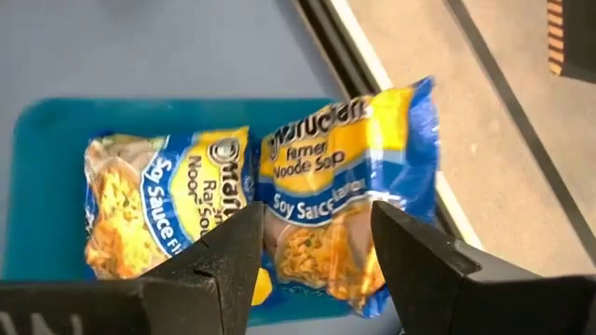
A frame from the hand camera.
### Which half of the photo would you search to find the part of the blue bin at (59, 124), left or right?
left

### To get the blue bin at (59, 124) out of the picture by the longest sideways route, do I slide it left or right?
right

